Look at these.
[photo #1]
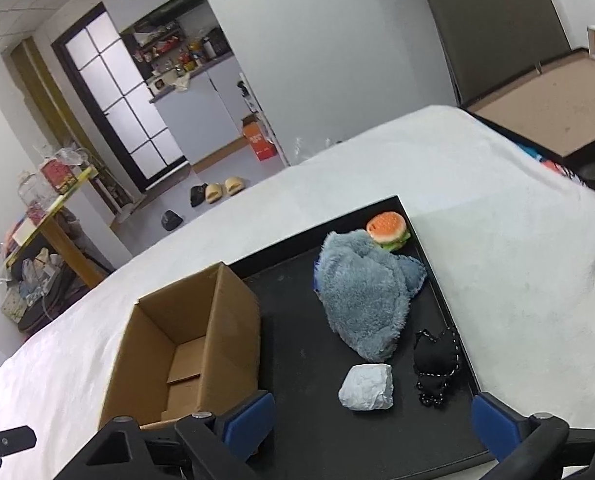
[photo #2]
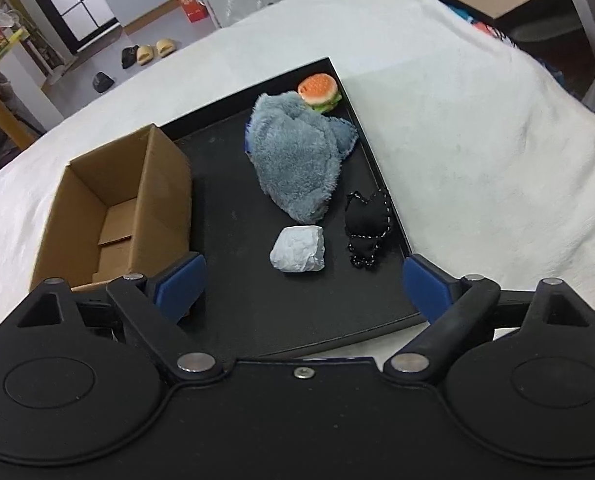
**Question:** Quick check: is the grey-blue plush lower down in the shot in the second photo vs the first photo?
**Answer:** no

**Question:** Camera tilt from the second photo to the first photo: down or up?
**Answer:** up

